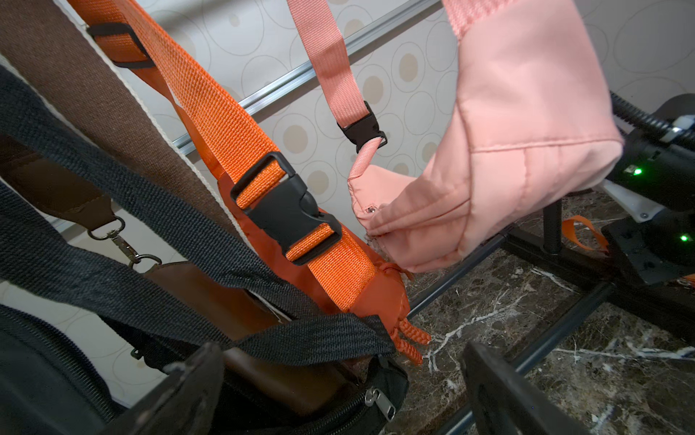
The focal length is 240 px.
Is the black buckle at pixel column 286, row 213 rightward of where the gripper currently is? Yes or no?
no

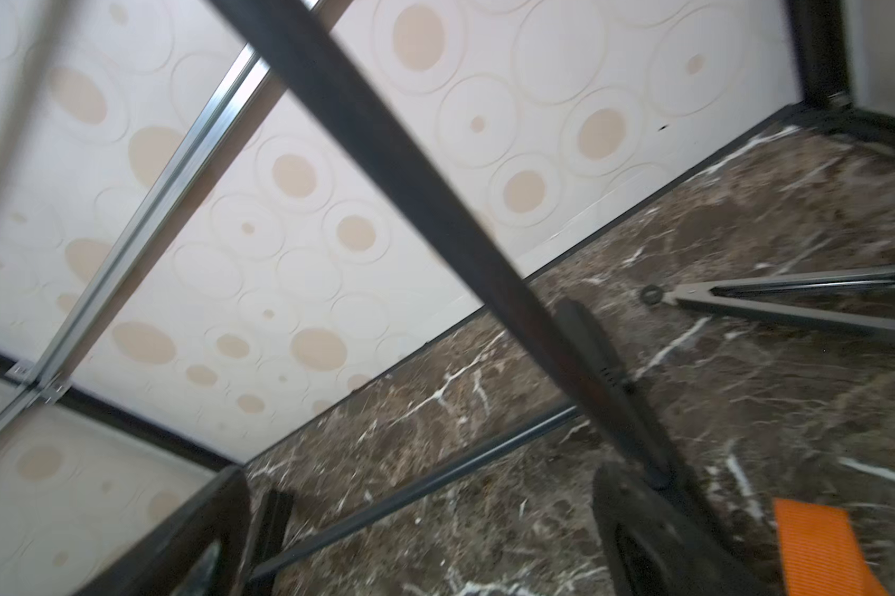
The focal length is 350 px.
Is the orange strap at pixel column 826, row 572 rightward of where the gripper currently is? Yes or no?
yes

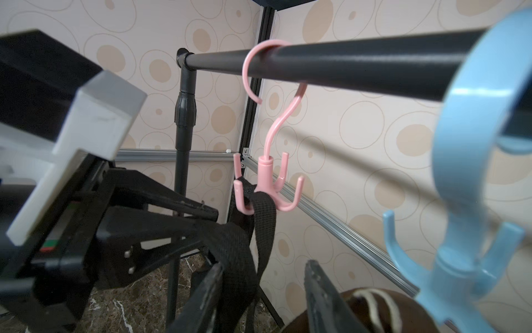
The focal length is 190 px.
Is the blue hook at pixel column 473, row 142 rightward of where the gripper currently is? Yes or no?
yes

